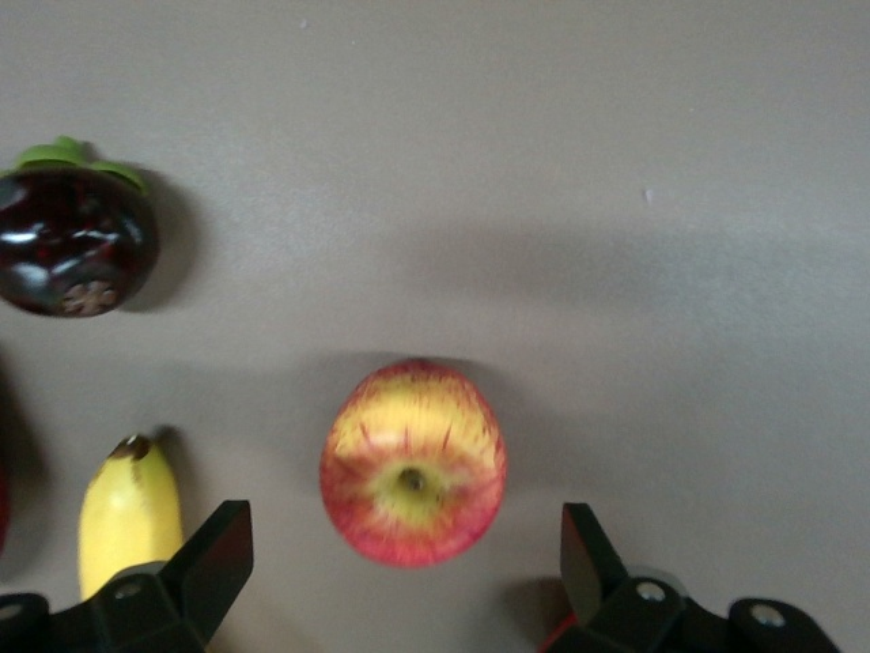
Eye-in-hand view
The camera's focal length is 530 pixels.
1. In a mirrored, selfie-style preview of this shot, which way from the banana at (129, 510) is the apple at (415, 464): right or left?
left
2. Sliding the dark fruit at (75, 245) away from the apple at (415, 464)? Push it right or left, as the camera sees it?
left
3. If the left and right halves of the photo were swapped, would the dark fruit at (75, 245) end up in the right half?
yes
4. Suppose the picture is rotated 270 degrees clockwise. Is the banana at (129, 510) then in the bottom or top half?
bottom
5. If this image were a map with north pointing up, which of the dark fruit at (75, 245) or the banana at (129, 510) would lie further north?
the dark fruit
